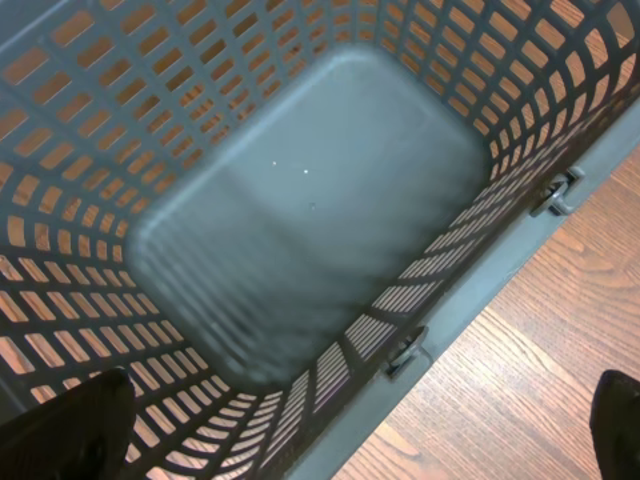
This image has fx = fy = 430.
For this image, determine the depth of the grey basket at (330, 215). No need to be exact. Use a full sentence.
The distance from the camera to the grey basket at (330, 215) is 46cm.
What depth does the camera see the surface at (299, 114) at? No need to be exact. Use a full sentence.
The camera sees the surface at (299, 114) at a depth of 48cm.
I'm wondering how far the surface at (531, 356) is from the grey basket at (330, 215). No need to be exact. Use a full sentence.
The segment joining the grey basket at (330, 215) and the surface at (531, 356) has a length of 26cm.
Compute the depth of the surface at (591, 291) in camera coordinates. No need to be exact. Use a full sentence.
Measured from the camera, the surface at (591, 291) is 45cm away.
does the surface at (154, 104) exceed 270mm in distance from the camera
Yep.
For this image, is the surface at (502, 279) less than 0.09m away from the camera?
Nope.
